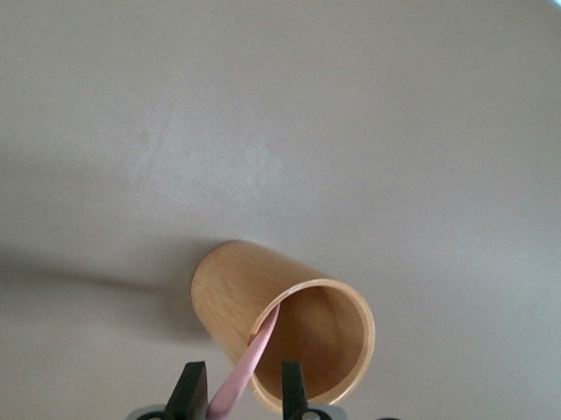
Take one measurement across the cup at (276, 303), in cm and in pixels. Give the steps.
Actual size ≈ 13.7 cm
Edges: (230, 241), (345, 394)
Apparent size = sqrt((345 - 230)^2 + (394 - 241)^2) = 191 px
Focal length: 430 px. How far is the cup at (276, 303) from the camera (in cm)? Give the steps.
Depth = focal length * actual size / apparent size = 430 * 13.7 / 191 = 30.8 cm
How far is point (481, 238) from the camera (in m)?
0.441
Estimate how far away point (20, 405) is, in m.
0.297
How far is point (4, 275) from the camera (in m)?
0.281
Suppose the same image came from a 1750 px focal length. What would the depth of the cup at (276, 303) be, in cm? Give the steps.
Depth = focal length * actual size / apparent size = 1750 * 13.7 / 191 = 125.5 cm
